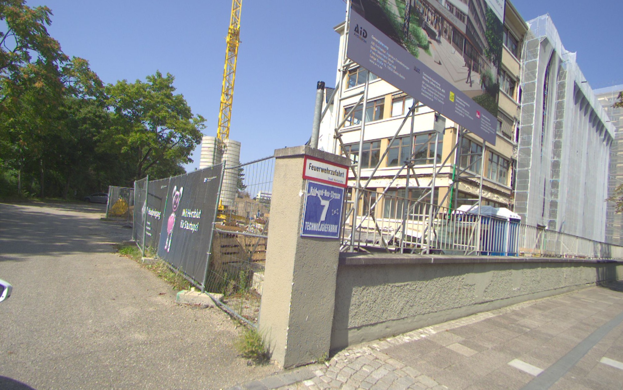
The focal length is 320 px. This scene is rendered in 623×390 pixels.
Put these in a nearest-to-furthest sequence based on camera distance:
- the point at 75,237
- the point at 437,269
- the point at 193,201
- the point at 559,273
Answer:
the point at 437,269 → the point at 193,201 → the point at 559,273 → the point at 75,237

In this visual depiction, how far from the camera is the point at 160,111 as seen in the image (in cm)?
2532

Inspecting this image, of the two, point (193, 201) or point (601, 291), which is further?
point (601, 291)

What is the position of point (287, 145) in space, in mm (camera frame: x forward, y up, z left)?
(3346, 586, 260)

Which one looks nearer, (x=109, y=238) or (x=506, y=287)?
(x=506, y=287)

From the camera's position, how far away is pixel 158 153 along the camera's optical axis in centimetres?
2715

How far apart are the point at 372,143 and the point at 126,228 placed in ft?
68.9

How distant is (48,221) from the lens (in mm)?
14290

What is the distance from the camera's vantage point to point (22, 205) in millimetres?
21888

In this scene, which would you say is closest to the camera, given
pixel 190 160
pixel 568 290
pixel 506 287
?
pixel 506 287

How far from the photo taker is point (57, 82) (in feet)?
70.7

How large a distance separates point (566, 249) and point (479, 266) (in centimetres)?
669

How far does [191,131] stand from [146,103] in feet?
13.6

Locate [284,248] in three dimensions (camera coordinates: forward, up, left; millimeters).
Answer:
(14306, -1922, 1285)

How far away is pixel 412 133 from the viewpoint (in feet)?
20.1

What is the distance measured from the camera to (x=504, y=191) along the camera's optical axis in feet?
98.1

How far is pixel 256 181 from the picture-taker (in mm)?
3763

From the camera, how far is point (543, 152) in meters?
31.7

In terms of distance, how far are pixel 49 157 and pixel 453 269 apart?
3714 cm

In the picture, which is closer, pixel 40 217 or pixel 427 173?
pixel 40 217

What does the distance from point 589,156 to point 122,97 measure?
2242 inches

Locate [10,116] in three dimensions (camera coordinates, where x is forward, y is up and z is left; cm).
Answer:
(2352, 614, 2219)

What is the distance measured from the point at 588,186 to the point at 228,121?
49537mm
